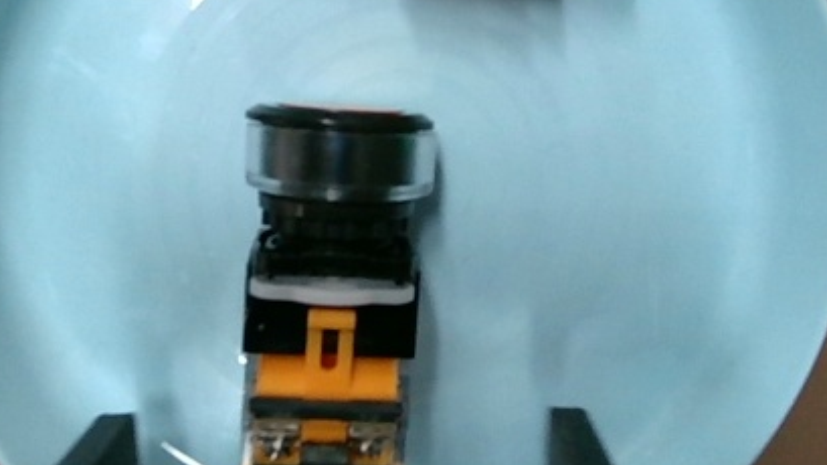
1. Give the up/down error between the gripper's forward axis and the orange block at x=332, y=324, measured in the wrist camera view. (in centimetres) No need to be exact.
The up/down offset of the orange block at x=332, y=324 from the tool axis, in the tool frame, is 3 cm up.
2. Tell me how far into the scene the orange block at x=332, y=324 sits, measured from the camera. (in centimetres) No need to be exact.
The orange block at x=332, y=324 sits 13 cm from the camera.
